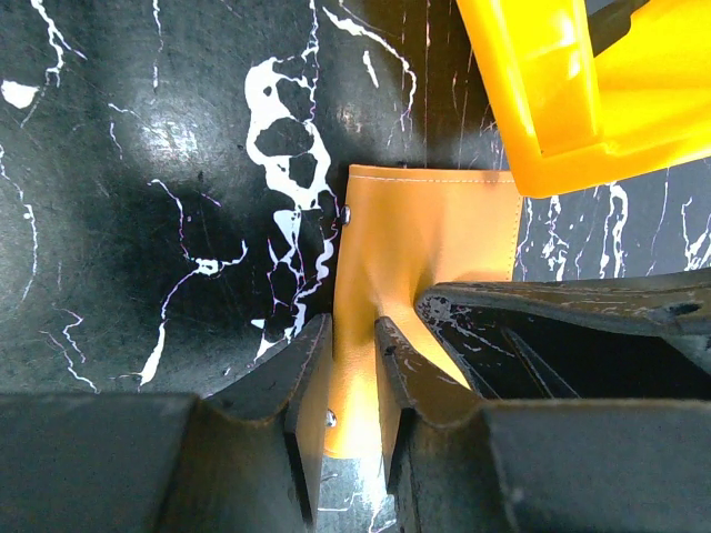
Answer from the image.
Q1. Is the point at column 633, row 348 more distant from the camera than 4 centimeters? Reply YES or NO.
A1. YES

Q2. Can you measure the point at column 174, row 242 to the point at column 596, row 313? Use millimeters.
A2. 108 millimeters

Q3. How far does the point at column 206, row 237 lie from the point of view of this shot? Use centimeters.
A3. 12.3 centimeters

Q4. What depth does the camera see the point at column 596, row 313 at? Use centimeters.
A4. 9.7 centimeters

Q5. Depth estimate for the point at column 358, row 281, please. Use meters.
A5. 0.148 meters

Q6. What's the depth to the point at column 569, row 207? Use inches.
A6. 8.1 inches

